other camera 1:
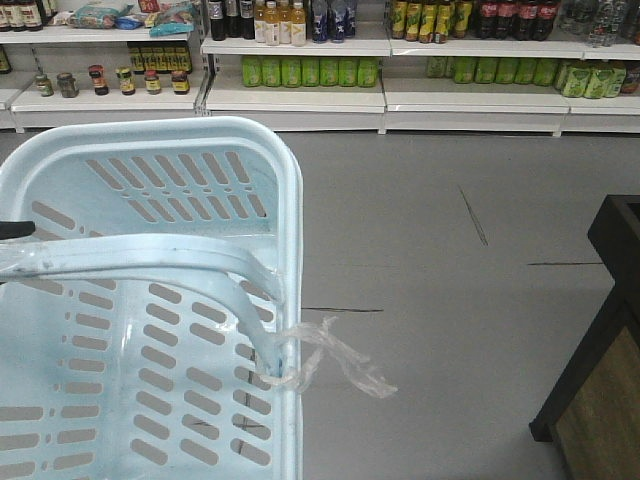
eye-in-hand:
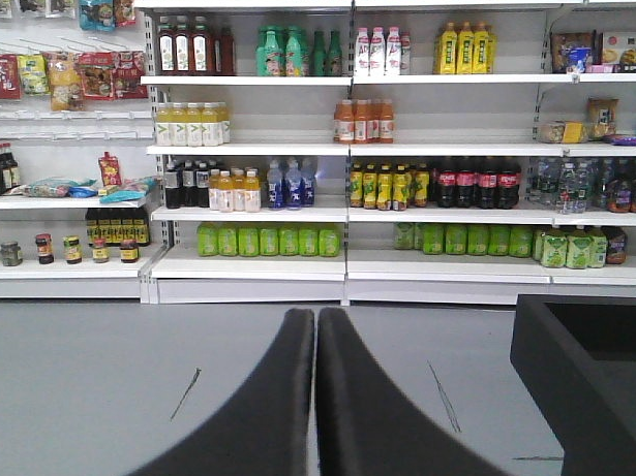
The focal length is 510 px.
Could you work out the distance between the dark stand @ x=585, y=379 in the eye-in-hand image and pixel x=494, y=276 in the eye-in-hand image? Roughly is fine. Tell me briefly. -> Estimated: 1.9m.
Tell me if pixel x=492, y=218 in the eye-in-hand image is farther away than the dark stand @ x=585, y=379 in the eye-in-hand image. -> yes
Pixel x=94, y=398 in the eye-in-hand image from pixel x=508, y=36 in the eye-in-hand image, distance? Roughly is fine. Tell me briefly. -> About 2.2m.
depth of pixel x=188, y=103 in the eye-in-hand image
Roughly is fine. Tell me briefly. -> 2.2m, roughly.
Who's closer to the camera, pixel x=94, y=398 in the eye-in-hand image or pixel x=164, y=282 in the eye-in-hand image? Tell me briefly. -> Closer: pixel x=94, y=398 in the eye-in-hand image
